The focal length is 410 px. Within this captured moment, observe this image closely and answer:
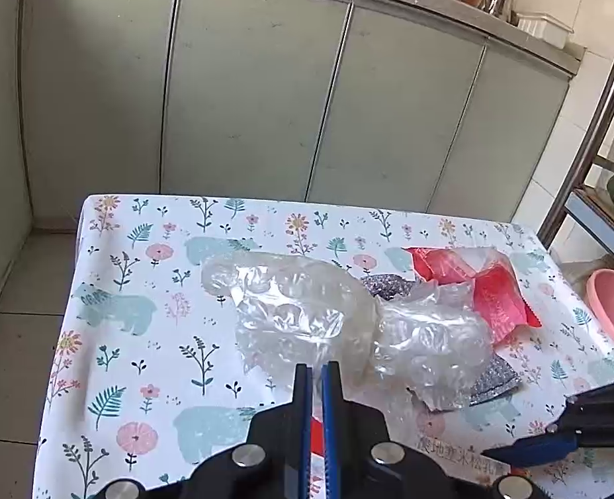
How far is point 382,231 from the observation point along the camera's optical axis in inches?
16.03

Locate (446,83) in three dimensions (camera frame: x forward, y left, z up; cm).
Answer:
(98.8, -37.1, 45.2)

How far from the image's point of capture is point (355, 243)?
1.266 feet

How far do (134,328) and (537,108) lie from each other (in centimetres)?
127.3

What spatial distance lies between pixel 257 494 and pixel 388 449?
29 mm

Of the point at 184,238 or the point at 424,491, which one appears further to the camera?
the point at 184,238

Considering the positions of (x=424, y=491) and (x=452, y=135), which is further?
(x=452, y=135)

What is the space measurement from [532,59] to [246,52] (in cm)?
81.2

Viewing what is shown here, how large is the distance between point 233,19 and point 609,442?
0.945m

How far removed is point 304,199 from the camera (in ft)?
3.697

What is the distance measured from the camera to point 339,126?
3.319 ft

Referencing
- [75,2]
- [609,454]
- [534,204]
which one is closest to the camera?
[609,454]

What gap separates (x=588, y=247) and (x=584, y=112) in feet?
1.383

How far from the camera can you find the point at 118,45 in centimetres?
76.1

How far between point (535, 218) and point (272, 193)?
0.872m

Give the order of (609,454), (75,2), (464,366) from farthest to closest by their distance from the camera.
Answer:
(75,2) → (609,454) → (464,366)

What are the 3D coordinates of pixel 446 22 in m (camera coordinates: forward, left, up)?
(0.880, -0.349, 0.584)

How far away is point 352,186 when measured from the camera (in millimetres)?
1133

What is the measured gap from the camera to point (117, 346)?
23.5cm

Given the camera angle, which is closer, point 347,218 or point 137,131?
point 347,218

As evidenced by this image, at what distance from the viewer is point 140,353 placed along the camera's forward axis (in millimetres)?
236

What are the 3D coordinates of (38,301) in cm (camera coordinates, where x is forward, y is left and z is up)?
(80.5, 63.4, -11.2)

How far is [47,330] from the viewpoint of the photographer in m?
0.753
